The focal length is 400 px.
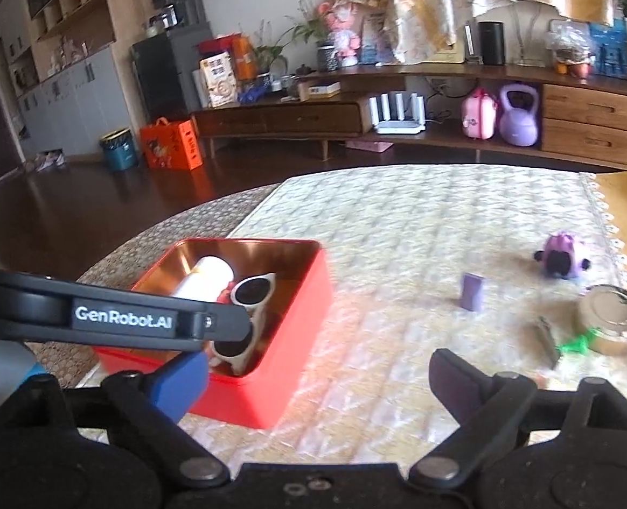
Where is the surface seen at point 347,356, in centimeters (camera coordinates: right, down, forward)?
(3.0, 9.1, 34.9)

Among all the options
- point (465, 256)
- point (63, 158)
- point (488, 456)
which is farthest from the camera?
point (63, 158)

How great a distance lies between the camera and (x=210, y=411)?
0.301 metres

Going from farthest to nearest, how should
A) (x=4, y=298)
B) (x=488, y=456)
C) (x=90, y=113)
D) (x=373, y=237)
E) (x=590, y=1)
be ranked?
(x=90, y=113)
(x=590, y=1)
(x=373, y=237)
(x=4, y=298)
(x=488, y=456)

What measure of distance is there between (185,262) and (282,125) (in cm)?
176.6

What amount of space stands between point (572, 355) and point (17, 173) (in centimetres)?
555.7

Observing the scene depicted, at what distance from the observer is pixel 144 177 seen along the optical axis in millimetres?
2524

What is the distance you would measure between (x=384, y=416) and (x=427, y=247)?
0.239 metres

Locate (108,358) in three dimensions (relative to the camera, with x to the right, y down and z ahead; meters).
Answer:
(-0.182, 0.091, 0.314)

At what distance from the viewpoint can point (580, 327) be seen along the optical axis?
303mm

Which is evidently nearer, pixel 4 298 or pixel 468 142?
pixel 4 298

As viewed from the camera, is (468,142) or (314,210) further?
(468,142)

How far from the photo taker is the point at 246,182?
205.8 centimetres

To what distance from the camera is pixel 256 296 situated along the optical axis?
0.391m

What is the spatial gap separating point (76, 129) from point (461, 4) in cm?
339.2

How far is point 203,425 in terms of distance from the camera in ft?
1.008

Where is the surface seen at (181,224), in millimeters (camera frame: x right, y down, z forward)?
(-225, -52, 660)

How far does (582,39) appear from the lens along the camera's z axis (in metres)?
1.203

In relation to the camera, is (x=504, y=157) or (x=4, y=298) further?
(x=504, y=157)

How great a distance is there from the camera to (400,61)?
1.759 m

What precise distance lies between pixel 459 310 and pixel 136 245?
51.1cm

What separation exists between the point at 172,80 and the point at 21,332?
2610 mm

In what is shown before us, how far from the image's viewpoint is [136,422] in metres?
0.068
